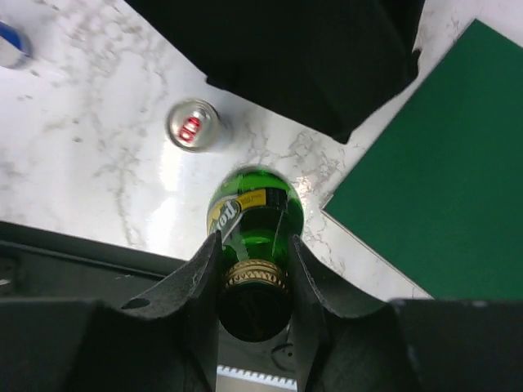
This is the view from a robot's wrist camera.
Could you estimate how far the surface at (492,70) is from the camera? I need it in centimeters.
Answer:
40.1 cm.
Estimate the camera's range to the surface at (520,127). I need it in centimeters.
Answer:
39.1 cm.
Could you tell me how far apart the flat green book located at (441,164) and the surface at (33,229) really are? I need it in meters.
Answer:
0.579 m.
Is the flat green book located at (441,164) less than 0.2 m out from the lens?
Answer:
No.
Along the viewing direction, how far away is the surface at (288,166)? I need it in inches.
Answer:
17.5 in.
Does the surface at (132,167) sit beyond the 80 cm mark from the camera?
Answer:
No.
